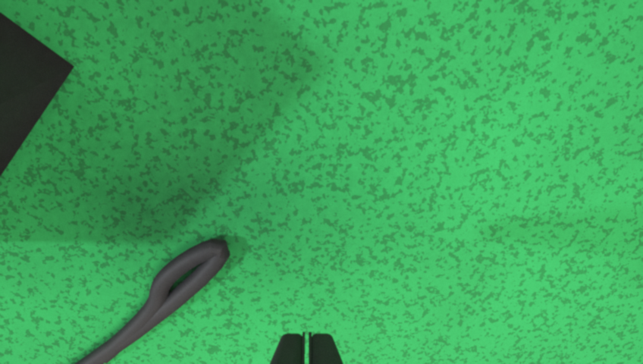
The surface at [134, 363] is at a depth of 0.162 m.
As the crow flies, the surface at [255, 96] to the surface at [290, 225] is 0.041 m.
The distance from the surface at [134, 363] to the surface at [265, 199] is 0.085 m.
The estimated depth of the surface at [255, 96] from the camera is 0.118 m.
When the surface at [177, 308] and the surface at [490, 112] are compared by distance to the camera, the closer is the surface at [490, 112].
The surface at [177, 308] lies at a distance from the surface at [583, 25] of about 0.142 m.
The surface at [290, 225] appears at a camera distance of 0.137 m.
